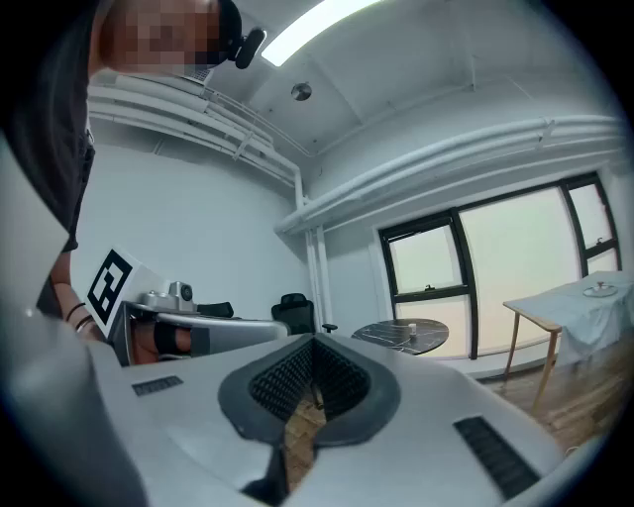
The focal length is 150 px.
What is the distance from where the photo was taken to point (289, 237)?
83.36 inches

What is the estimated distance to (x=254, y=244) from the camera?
5.411ft

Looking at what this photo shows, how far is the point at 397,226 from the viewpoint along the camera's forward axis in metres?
1.71

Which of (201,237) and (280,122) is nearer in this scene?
(201,237)

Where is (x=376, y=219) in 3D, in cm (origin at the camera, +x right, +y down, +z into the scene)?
(68.0, -45.4, 161.4)

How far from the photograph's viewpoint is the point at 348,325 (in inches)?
69.04

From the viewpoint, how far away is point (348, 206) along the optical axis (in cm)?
149.6

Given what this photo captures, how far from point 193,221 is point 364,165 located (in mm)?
1920

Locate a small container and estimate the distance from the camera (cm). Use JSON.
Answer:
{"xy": [413, 326], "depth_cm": 95.2}

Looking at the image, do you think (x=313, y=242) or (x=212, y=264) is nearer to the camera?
(x=212, y=264)

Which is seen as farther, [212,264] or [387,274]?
[387,274]

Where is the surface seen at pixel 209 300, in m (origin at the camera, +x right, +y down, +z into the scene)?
(-0.974, 0.375, 1.163)

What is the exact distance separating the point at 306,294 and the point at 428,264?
5.331ft

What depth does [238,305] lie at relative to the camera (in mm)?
1369

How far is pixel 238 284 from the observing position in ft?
4.63

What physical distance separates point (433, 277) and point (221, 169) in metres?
2.78

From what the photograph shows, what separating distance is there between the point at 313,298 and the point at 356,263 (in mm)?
677

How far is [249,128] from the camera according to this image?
4.155 feet
